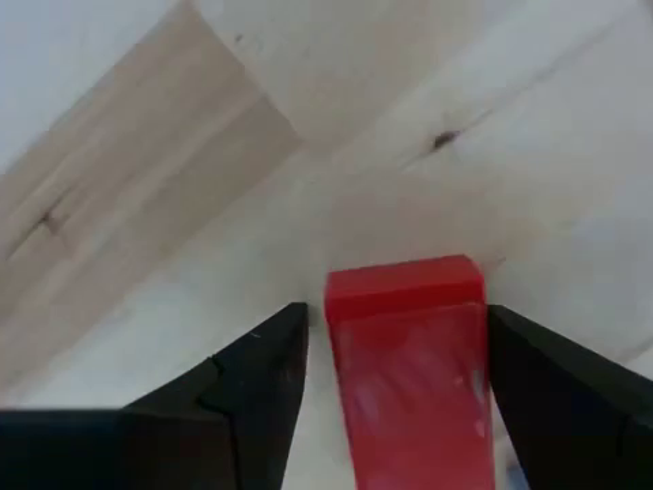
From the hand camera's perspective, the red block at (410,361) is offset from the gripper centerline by 0.001 meters down.
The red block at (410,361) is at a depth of 0.095 meters.
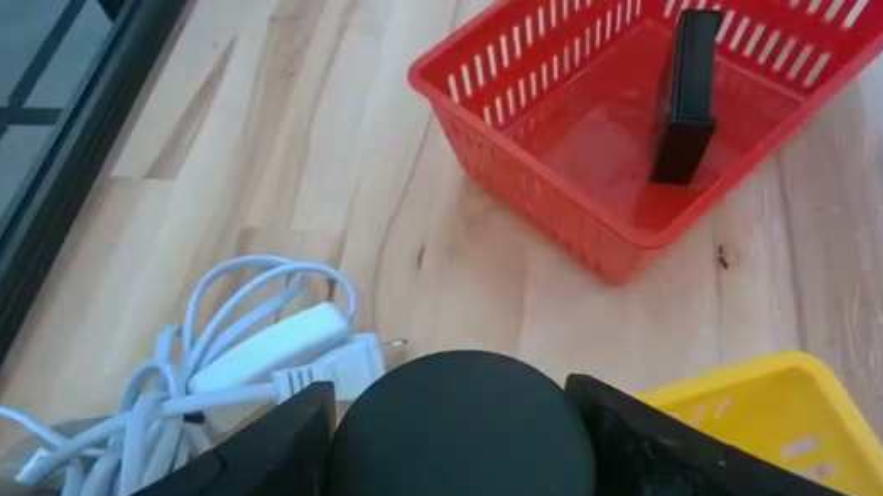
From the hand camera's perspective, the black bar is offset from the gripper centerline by 0.062 meters up.
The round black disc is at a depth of 0.088 meters.
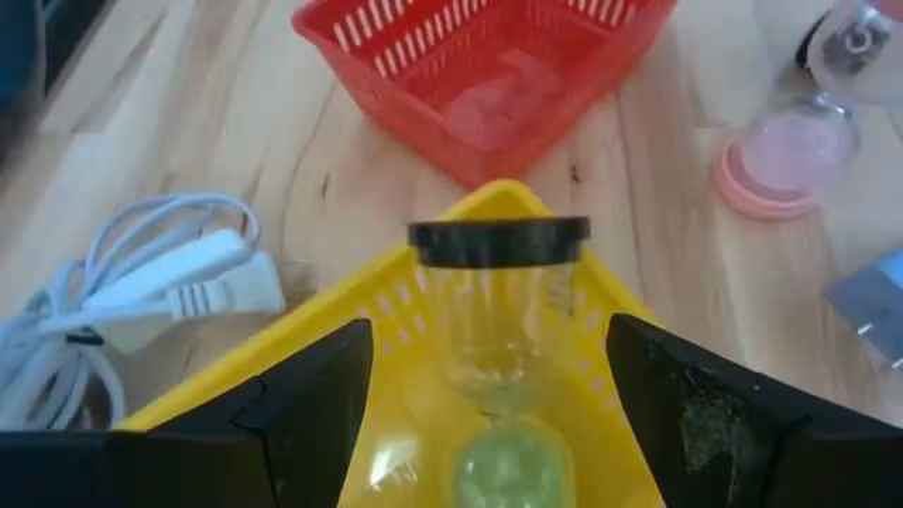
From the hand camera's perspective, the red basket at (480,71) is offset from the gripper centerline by 0.066 meters up.
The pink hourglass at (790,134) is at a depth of 0.176 meters.
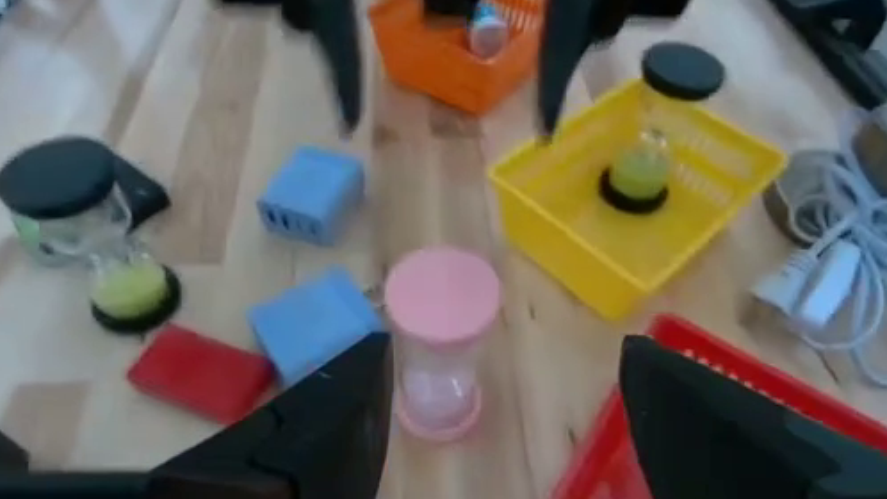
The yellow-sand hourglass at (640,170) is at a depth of 0.369 meters.
